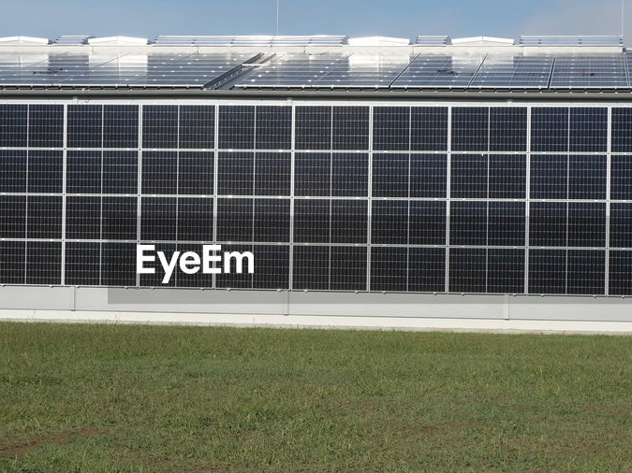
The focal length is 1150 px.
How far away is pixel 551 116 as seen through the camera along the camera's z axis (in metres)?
29.9

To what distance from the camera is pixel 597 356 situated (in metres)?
23.2

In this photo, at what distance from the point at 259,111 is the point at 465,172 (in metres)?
5.68

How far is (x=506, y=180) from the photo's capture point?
29870 millimetres

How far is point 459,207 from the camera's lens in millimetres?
29826

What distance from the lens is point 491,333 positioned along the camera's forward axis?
2847 centimetres

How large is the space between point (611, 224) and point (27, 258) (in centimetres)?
1532

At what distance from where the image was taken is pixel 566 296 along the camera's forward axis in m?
29.6

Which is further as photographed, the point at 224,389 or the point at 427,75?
the point at 427,75

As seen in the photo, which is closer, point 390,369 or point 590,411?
point 590,411

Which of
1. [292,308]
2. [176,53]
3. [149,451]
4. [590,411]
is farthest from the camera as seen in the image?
[176,53]

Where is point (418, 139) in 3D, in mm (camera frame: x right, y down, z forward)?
(2676, -2543, 30274)

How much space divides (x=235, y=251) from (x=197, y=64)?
7.15 m

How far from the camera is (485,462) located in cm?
1239

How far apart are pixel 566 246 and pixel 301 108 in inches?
306

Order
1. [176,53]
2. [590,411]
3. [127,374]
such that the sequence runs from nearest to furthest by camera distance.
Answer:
[590,411] < [127,374] < [176,53]

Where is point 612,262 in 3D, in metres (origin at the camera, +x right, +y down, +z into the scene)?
(7.56, 0.66, 29.42)

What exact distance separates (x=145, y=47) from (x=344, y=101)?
390 inches

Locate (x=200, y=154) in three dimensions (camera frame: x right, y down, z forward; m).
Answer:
(-3.07, -2.18, 30.51)

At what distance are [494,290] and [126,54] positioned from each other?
15.0m

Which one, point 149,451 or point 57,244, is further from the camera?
point 57,244

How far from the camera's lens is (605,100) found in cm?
2987

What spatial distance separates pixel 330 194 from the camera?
1187 inches
